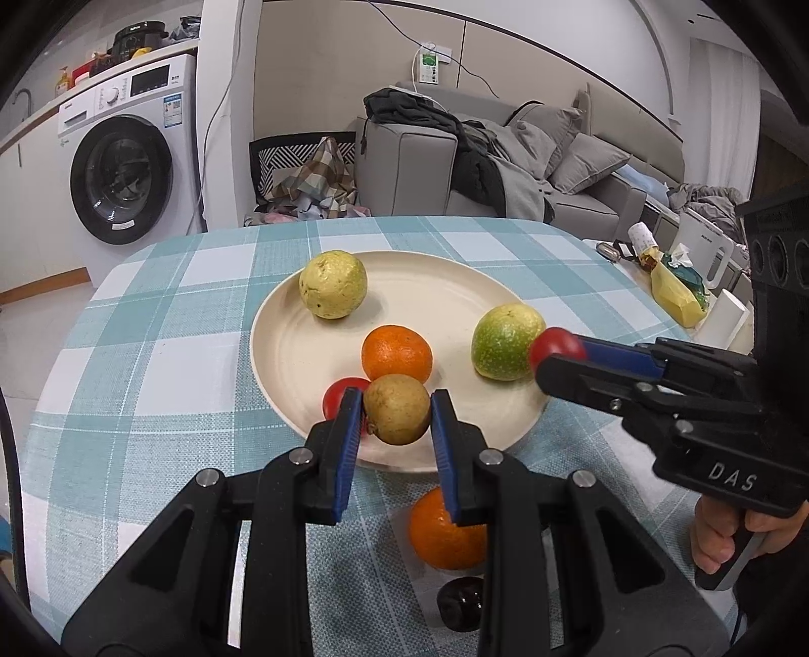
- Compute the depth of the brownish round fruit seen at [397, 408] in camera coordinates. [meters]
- Its depth is about 0.112 m.
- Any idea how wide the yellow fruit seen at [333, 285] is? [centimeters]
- That'd be about 4.9 cm.
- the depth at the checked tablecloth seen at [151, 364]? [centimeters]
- I'd say 17.6 cm.
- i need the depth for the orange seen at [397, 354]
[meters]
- 0.169 m, roughly.
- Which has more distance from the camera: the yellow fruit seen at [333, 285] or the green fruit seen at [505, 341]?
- It's the yellow fruit.
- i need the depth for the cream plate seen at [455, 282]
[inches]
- About 10.6 in from the camera.
